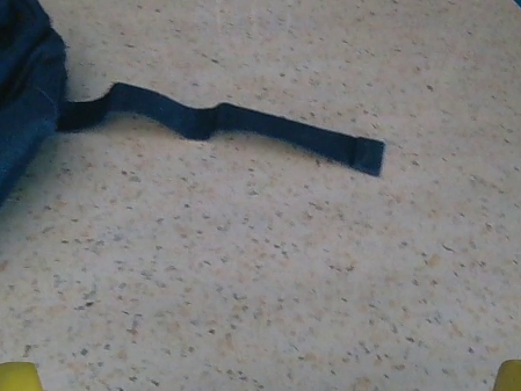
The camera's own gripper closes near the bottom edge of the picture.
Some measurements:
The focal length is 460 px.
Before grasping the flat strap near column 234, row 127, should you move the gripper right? No.
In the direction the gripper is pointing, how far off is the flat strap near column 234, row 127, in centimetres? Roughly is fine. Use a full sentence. The flat strap near column 234, row 127 lies ahead of the gripper tips, along the gripper axis, by 18 cm.
